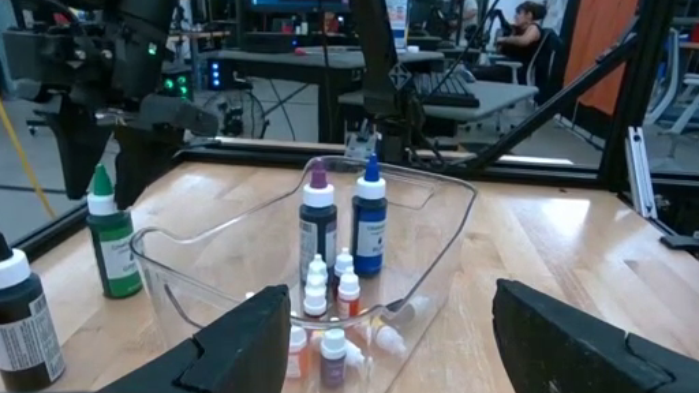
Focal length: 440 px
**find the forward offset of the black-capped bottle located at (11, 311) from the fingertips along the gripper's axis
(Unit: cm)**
13.7cm

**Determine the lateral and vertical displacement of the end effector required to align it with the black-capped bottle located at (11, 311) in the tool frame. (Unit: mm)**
219mm to the left, 93mm down

